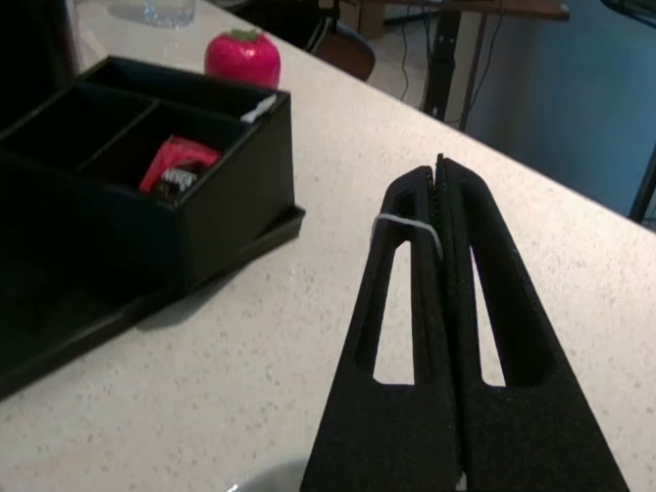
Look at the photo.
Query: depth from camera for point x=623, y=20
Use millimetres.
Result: 1393 millimetres
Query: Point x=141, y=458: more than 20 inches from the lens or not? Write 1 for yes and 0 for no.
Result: 0
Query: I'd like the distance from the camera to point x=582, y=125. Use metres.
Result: 1.567 metres
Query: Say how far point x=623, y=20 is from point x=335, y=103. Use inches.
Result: 42.5 inches
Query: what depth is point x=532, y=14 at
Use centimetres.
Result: 115.3 centimetres
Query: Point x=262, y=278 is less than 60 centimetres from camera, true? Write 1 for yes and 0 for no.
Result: 1
